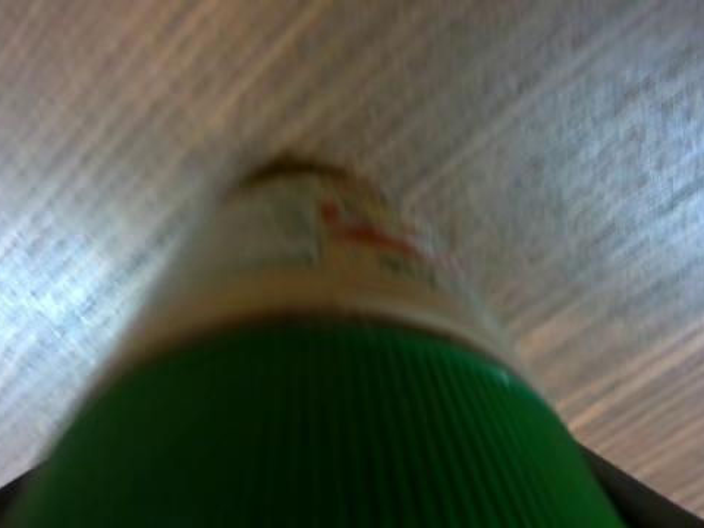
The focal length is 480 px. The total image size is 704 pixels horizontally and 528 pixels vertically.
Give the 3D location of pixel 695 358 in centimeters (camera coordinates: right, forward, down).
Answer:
(9.2, 13.2, 2.6)

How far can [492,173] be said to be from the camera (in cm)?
10.5

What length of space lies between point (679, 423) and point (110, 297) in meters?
0.160

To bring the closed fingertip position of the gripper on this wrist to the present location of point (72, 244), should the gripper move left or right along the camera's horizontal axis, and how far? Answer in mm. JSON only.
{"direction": "left", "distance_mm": 58}

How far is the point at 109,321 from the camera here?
11.2 centimetres

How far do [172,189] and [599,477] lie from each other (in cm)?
9.3

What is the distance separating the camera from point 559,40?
0.313 ft

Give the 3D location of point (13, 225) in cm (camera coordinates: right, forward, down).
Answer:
(-7.5, 10.0, -0.9)

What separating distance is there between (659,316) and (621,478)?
0.072 m

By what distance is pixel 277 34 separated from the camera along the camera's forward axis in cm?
9.0

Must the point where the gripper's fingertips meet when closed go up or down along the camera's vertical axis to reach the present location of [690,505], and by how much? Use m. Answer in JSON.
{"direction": "down", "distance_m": 0.043}

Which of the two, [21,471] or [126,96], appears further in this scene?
[21,471]

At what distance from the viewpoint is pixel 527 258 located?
0.377 feet

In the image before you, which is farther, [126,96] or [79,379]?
[79,379]

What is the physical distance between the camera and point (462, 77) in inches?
3.80

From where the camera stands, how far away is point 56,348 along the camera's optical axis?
0.114 meters

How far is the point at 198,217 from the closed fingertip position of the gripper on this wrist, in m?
0.054

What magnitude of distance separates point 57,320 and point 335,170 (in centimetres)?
7.6

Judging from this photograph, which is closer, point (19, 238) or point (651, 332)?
point (19, 238)

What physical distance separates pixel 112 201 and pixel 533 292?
10.0 cm

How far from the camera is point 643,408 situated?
0.452 feet

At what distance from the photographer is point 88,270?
106mm

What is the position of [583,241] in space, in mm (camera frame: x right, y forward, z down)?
(54, 114, -5)

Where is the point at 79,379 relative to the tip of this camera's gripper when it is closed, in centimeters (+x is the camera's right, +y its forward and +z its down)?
(-6.5, 2.4, -0.5)
